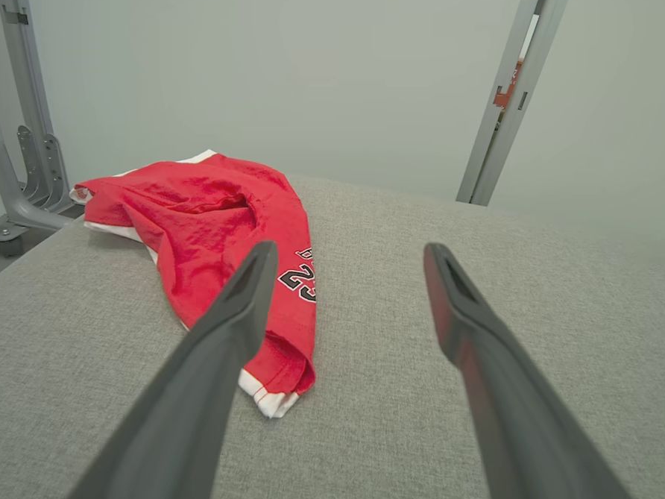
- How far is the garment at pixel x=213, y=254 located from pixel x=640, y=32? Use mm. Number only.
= 832
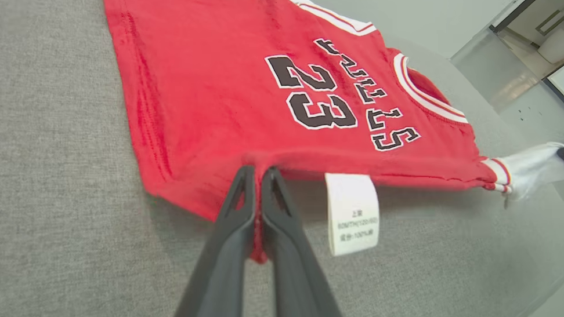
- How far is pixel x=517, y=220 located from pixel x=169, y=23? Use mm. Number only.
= 473
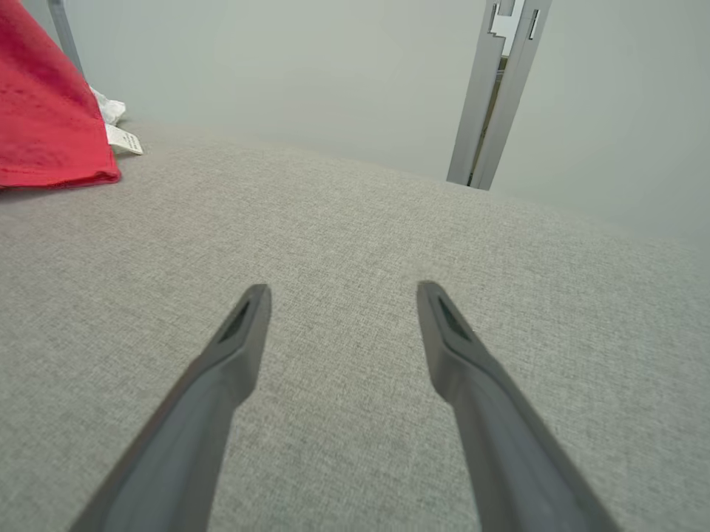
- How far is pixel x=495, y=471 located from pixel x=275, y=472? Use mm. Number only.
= 91
